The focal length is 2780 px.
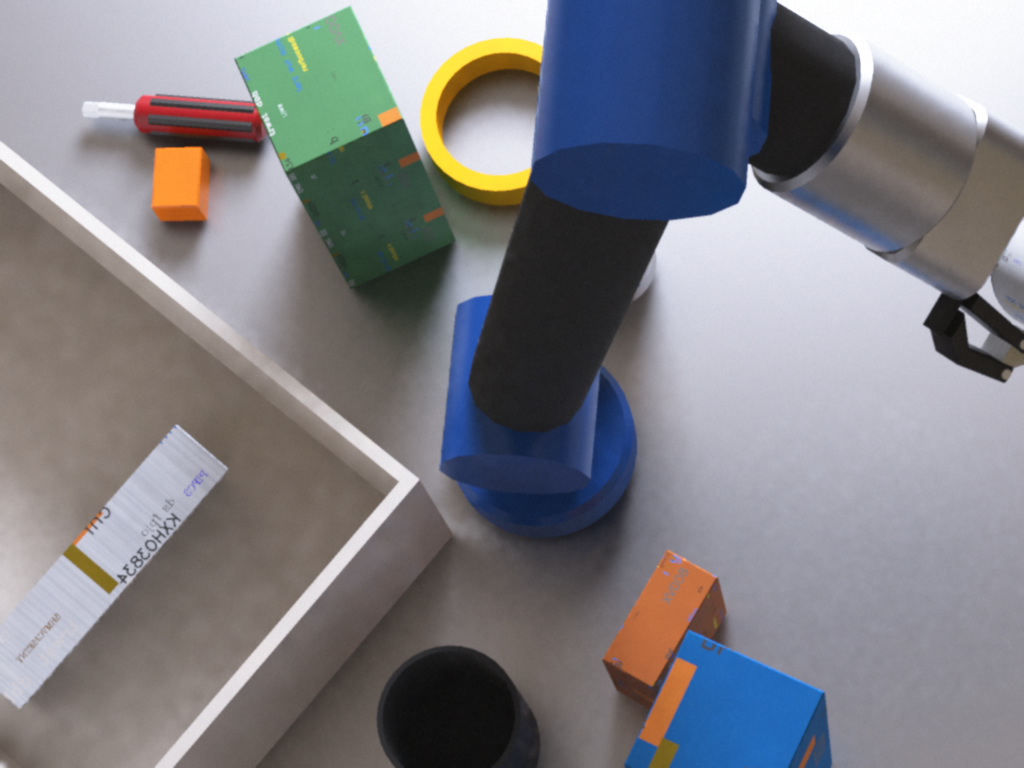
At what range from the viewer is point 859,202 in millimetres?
1116

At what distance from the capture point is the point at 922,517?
1520mm

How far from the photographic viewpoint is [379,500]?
1559 mm

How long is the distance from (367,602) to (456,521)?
0.081 metres

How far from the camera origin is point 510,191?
158.3cm

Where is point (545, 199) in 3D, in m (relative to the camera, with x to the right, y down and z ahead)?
(0.013, -0.074, 1.117)

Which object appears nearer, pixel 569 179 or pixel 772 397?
pixel 569 179

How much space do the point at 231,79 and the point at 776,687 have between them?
56.2cm

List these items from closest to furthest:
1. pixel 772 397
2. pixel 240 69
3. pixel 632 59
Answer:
pixel 632 59 < pixel 240 69 < pixel 772 397

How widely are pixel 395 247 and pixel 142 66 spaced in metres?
0.210

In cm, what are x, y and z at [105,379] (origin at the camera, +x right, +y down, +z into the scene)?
(-23.4, -0.3, 160.1)

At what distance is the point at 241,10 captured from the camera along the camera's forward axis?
1662 millimetres

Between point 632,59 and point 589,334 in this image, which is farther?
point 589,334

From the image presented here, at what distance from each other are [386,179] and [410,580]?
226mm

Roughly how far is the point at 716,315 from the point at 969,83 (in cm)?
19.9

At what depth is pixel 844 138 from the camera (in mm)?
1096

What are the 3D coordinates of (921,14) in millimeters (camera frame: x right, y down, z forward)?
(237, -214, 1606)

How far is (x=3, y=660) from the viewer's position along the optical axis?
146.3 cm

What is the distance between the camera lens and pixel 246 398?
1.587 metres

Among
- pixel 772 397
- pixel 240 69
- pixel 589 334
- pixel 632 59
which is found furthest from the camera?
pixel 772 397

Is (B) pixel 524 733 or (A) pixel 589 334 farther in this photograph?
(B) pixel 524 733

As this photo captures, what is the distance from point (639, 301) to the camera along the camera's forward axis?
1.577m

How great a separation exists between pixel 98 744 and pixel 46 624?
10.3cm
